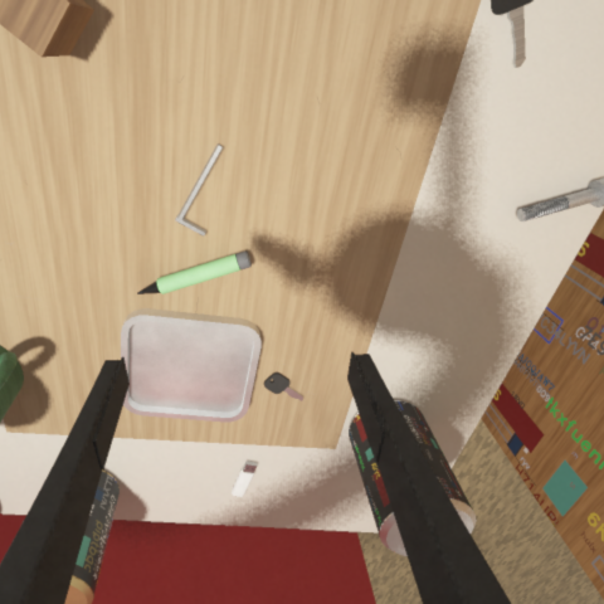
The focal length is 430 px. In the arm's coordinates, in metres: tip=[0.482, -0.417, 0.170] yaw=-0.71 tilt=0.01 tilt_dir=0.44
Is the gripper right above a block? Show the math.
Block: pixel (43, 23)
Spot straight below the gripper: (234, 203)
Error right in the image ≈ -0.090 m
Error up in the image ≈ 0.105 m
Image right, in the arm's axes = (cos(yaw), sin(yaw)) = (cos(-0.71), sin(-0.71)) = (0.758, -0.652)
Image up, in the arm's axes = (-sin(yaw), cos(yaw)) = (0.652, 0.758)
Move = error right × image right + error up × image up = -0.090 × (0.758, -0.652) + 0.105 × (0.652, 0.758) = (0.000, 0.138) m
New position = tip + move = (0.482, -0.417) + (0.000, 0.138) = (0.482, -0.279) m
Distance to move = √(0.000² + 0.138²) = 0.138 m
Lined up (within 0.02 m)? 0.138 ≥ 0.02, so no
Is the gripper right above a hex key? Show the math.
Hex key: pixel (196, 190)
Spot straight below the gripper: (234, 203)
Error right in the image ≈ -0.025 m
Error up in the image ≈ 0.010 m
Image right, in the arm's axes = (cos(yaw), sin(yaw)) = (cos(-0.71), sin(-0.71)) = (0.758, -0.652)
Image up, in the arm's axes = (-sin(yaw), cos(yaw)) = (0.652, 0.758)
Move = error right × image right + error up × image up = -0.025 × (0.758, -0.652) + 0.010 × (0.652, 0.758) = (-0.012, 0.024) m
New position = tip + move = (0.482, -0.417) + (-0.012, 0.024) = (0.470, -0.393) m
Distance to move = √((-0.012)² + 0.024²) = 0.027 m
Lined up (within 0.02 m)? 0.027 ≥ 0.02, so no
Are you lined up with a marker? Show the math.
Marker: pixel (199, 273)
Spot straight below the gripper: (234, 203)
Error right in the image ≈ -0.026 m
Error up in the image ≈ -0.049 m
Image right, in the arm's axes = (cos(yaw), sin(yaw)) = (cos(-0.71), sin(-0.71)) = (0.758, -0.652)
Image up, in the arm's axes = (-sin(yaw), cos(yaw)) = (0.652, 0.758)
Move = error right × image right + error up × image up = -0.026 × (0.758, -0.652) + (-0.049) × (0.652, 0.758) = (-0.052, -0.020) m
New position = tip + move = (0.482, -0.417) + (-0.052, -0.020) = (0.430, -0.437) m
Distance to move = √((-0.052)² + (-0.020)²) = 0.056 m
Lined up (within 0.02 m)? 0.056 ≥ 0.02, so no
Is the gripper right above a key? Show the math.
Key: pixel (281, 385)
Spot straight below the gripper: (234, 203)
Error right in the image ≈ 0.040 m
Error up in the image ≈ -0.169 m
Image right, in the arm's axes = (cos(yaw), sin(yaw)) = (cos(-0.71), sin(-0.71)) = (0.758, -0.652)
Image up, in the arm's axes = (-sin(yaw), cos(yaw)) = (0.652, 0.758)
Move = error right × image right + error up × image up = 0.040 × (0.758, -0.652) + (-0.169) × (0.652, 0.758) = (-0.080, -0.154) m
New position = tip + move = (0.482, -0.417) + (-0.080, -0.154) = (0.402, -0.571) m
Distance to move = √((-0.080)² + (-0.154)²) = 0.174 m
Lined up (within 0.02 m)? 0.174 ≥ 0.02, so no
